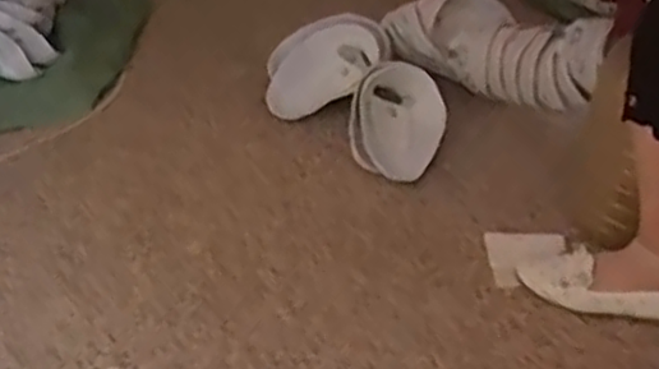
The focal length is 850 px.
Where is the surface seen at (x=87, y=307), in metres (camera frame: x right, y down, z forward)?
(-0.326, 0.165, 1.146)

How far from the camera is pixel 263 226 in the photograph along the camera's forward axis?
127.3cm

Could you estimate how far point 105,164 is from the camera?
136.8 centimetres

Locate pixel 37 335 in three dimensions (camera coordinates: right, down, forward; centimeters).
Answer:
(-37.7, 19.5, 109.7)

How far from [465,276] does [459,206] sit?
0.514 feet

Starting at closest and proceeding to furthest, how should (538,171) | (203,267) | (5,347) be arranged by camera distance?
(5,347), (203,267), (538,171)

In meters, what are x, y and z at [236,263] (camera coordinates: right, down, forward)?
(-0.132, 0.113, 1.219)

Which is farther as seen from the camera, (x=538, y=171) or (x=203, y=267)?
(x=538, y=171)

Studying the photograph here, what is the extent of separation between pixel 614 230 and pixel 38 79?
3.375 feet

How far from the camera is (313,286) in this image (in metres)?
1.19

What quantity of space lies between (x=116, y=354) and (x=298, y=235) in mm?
317

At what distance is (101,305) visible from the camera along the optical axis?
1.15 meters

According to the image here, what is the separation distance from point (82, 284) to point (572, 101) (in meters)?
0.86

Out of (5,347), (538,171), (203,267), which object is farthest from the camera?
(538,171)

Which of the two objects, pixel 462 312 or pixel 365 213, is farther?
pixel 365 213

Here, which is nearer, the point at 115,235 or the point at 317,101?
the point at 115,235

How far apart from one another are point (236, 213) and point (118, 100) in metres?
0.41

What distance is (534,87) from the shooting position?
1.50m

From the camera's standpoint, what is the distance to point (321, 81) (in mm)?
1549

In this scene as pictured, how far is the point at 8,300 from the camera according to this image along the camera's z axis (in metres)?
1.15

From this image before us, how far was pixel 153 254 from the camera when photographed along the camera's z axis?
4.023 feet

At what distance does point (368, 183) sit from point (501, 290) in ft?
0.91

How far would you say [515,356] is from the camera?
1110 mm
